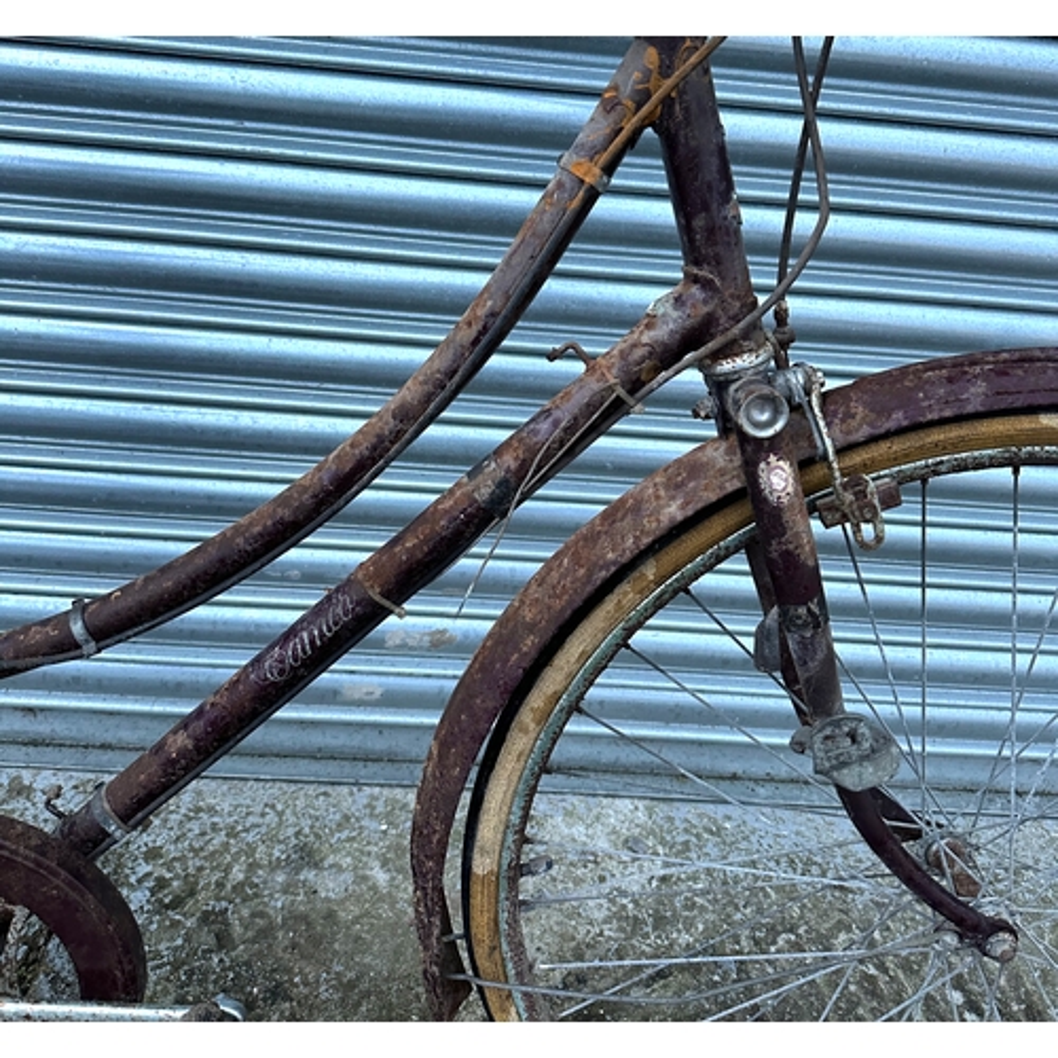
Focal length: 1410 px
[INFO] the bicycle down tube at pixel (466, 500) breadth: 3 centimeters
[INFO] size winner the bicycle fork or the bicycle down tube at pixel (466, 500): the bicycle down tube
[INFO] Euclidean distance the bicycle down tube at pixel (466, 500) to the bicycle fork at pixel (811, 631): 23 centimeters
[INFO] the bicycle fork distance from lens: 88 centimeters
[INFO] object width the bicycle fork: 10 centimeters
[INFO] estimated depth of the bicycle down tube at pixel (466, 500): 86 centimeters
